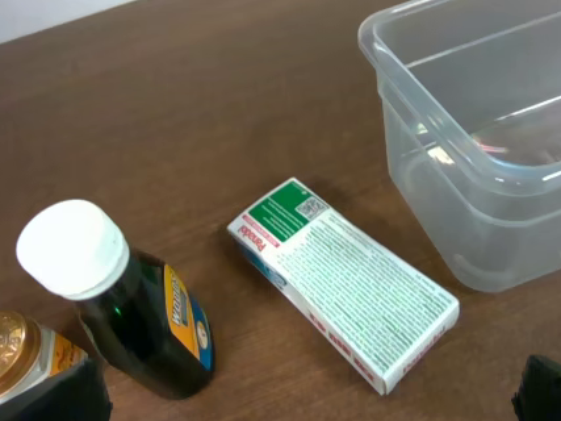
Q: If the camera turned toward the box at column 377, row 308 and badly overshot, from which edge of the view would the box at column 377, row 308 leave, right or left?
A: left
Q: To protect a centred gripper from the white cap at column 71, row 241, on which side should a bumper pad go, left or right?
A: left
